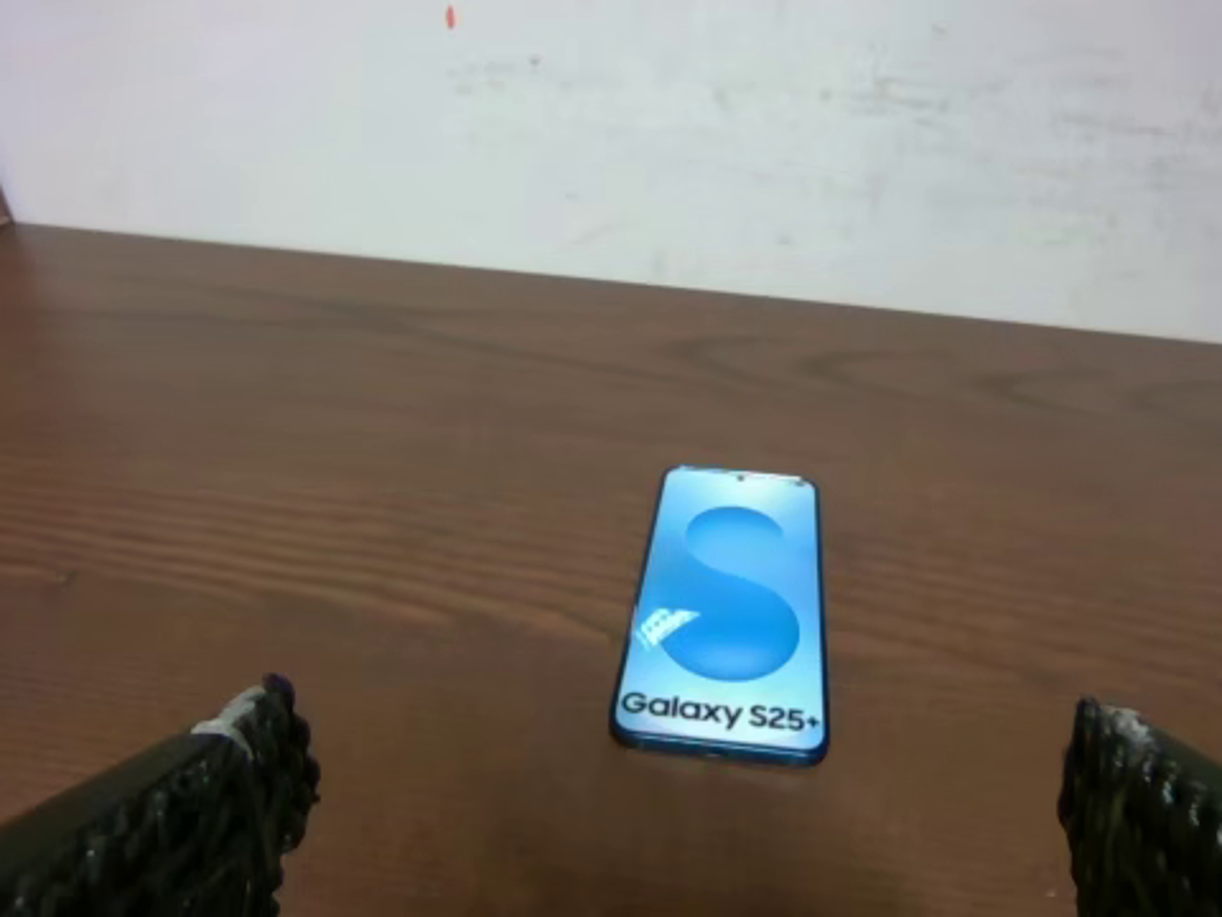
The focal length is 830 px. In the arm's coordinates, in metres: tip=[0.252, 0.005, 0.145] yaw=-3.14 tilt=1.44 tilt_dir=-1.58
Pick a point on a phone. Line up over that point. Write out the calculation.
Phone: at (724, 663)
Where the gripper would land: below the image
Gap right in the image ≈ 0.021 m
Gap up in the image ≈ 0.152 m
Image right, in the arm's axes = (cos(yaw), sin(yaw)) = (cos(-3.14), sin(-3.14)) = (-1.000, -0.002)
Image up, in the arm's axes = (-sin(yaw), cos(yaw)) = (0.002, -1.000)
Move = gap right · image right + gap up · image up = 0.021 · (-1.000, -0.002) + 0.152 · (0.002, -1.000) = (-0.021, -0.152) m
Goal = tip + move = (0.252, 0.005) + (-0.021, -0.152) = (0.231, -0.147) m
Length of the move = √((-0.021)² + (-0.152)²) = 0.153 m
Lined up before moving (within 0.02 m)? 0.153 ≥ 0.02, so no
